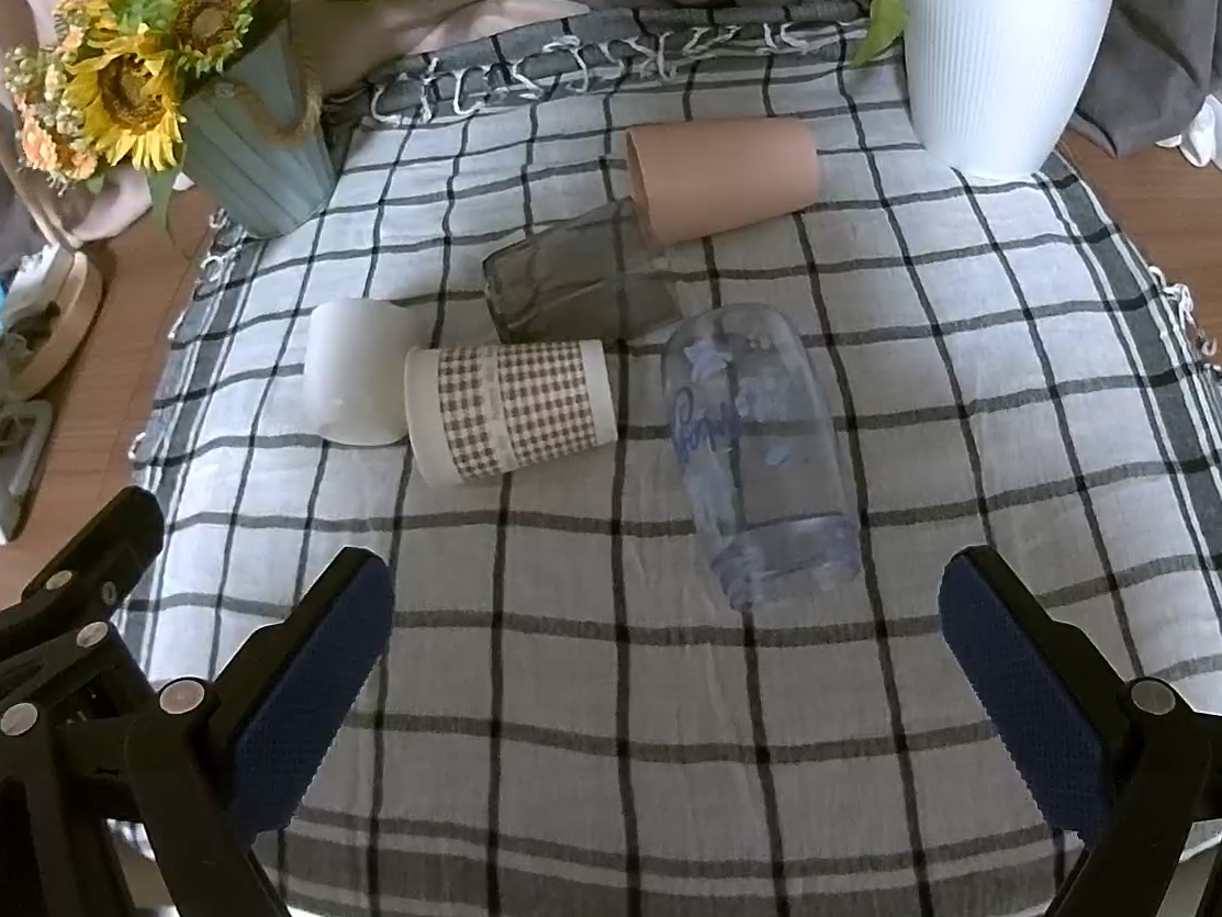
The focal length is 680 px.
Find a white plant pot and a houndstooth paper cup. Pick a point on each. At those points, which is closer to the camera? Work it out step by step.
White plant pot: pixel (999, 58), depth ~ 33.1 cm
Houndstooth paper cup: pixel (493, 410), depth ~ 29.3 cm
Compare the depths: 29.3 < 33.1
Closer to the camera: houndstooth paper cup
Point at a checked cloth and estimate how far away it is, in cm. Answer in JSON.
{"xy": [585, 761], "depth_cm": 24.9}
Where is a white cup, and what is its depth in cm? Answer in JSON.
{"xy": [359, 340], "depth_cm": 32.0}
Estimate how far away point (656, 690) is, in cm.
26.4
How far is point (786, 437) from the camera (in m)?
0.258
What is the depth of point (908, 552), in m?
0.283
